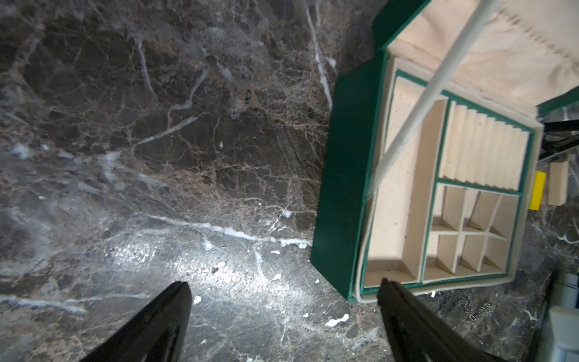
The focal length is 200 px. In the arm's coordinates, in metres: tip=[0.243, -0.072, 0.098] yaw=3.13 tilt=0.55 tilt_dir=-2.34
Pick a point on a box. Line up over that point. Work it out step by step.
Box: at (341, 175)
Where the gripper would land: (245, 230)
Gap right in the image ≈ 0.075 m
Gap up in the image ≈ 0.044 m
Image right, in the arm's axes = (cos(yaw), sin(yaw)) = (cos(3.13), sin(3.13)) = (-1.000, 0.012)
Image up, in the arm's axes = (-sin(yaw), cos(yaw)) = (-0.012, -1.000)
Move = gap right × image right + gap up × image up = 0.075 × (-1.000, 0.012) + 0.044 × (-0.012, -1.000) = (-0.076, -0.043) m
Target = tip + move = (0.243, -0.072) + (-0.076, -0.043) = (0.167, -0.115) m
Length of the move = √((-0.076)² + (-0.043)²) = 0.087 m
Lined up to begin with (within 0.02 m)? 0.087 ≥ 0.02, so no
